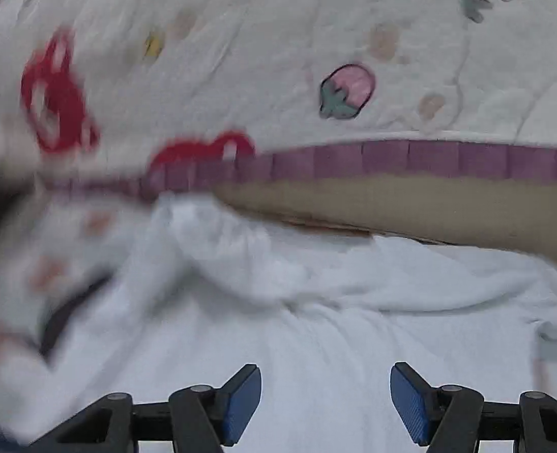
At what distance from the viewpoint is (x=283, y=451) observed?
0.941 feet

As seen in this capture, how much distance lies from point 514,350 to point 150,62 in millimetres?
608

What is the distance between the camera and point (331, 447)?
0.938 ft

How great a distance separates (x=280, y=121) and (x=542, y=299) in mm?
406

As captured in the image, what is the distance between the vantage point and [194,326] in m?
0.40

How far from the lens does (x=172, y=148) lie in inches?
22.34

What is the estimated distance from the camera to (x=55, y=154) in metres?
0.66

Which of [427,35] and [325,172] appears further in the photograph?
[325,172]

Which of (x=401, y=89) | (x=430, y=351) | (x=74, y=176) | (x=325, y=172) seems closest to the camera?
(x=430, y=351)

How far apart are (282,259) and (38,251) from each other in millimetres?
415

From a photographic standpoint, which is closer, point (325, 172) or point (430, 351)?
point (430, 351)

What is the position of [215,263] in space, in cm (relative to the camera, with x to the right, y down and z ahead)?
(-6.6, 3.8, 39.7)

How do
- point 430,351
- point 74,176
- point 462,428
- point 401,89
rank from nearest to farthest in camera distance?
point 462,428, point 430,351, point 401,89, point 74,176

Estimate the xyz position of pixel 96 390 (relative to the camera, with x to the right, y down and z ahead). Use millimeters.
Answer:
(-192, 159, 337)

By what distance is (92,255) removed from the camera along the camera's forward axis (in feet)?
1.71

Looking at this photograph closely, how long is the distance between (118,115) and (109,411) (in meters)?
0.59

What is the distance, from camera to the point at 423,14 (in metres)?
0.37

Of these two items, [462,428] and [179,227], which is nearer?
[462,428]

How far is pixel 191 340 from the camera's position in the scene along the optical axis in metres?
0.39

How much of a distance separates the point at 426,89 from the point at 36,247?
2.021 ft

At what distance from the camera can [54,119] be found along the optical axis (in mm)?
624

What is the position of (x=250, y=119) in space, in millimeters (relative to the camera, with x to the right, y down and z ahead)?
(-39, -145, 505)

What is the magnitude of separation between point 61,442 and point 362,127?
0.45 metres
